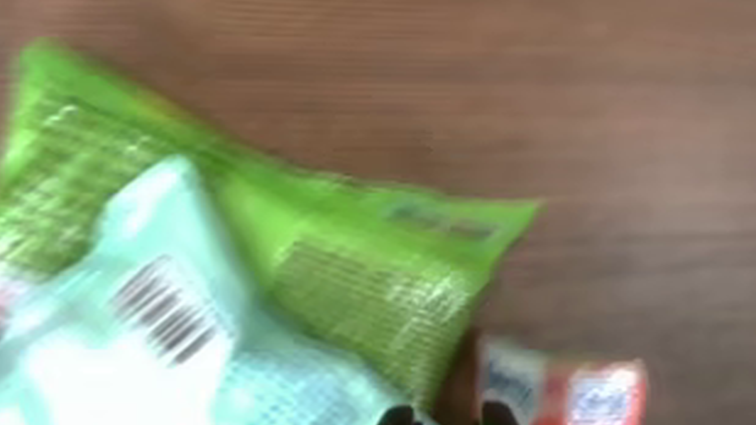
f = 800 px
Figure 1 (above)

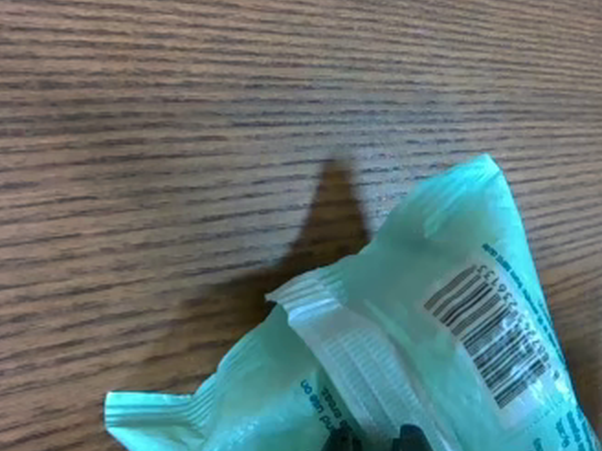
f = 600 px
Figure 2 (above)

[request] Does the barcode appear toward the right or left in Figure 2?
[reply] right
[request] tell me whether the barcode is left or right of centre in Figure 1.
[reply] left
